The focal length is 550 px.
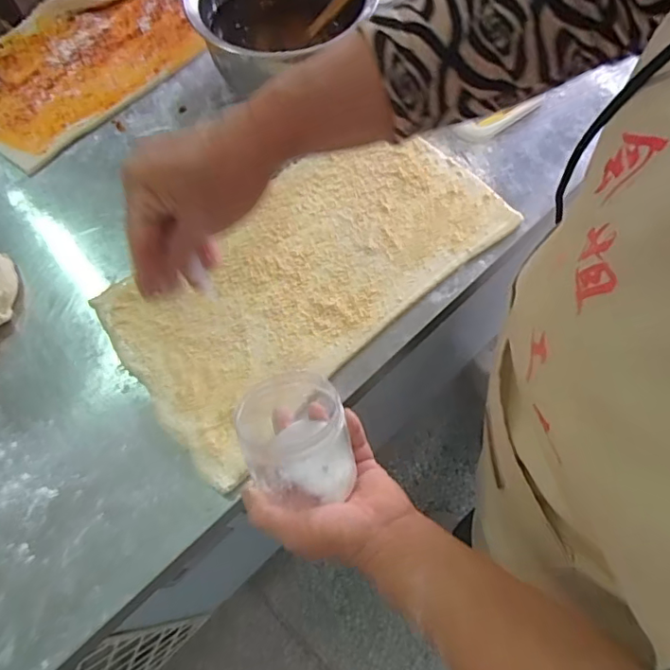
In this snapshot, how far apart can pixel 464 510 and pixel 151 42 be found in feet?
3.58

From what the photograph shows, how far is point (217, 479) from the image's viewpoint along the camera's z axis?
1.803ft

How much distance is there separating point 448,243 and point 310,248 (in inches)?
6.43

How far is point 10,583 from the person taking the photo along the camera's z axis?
523mm

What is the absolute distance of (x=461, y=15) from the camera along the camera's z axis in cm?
30.6

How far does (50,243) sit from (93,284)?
8.9 cm

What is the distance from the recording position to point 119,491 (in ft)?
1.81

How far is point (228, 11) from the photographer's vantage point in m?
0.72

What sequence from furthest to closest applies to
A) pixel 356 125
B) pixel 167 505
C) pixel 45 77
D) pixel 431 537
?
pixel 45 77 > pixel 167 505 > pixel 431 537 > pixel 356 125

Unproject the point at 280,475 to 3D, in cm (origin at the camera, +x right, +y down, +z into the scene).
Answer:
(-3.9, 10.0, 38.9)

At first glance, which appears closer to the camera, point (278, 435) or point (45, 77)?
point (278, 435)

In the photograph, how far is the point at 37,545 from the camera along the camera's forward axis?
53.6 cm

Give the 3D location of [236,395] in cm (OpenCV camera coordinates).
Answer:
(-10.5, 6.4, 57.8)

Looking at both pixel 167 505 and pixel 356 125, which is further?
pixel 167 505

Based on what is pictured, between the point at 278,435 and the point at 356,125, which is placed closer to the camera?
the point at 356,125

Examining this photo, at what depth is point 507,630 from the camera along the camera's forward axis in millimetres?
324

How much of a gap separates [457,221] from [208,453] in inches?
15.46

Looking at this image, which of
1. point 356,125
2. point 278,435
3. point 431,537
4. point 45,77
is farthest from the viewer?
point 45,77

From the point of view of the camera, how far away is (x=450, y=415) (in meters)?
1.32

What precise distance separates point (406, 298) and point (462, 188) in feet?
0.55

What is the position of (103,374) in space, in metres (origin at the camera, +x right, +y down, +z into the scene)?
(-0.253, 0.043, 0.596)

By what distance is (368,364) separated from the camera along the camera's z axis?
59.9 cm

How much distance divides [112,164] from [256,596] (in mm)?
951
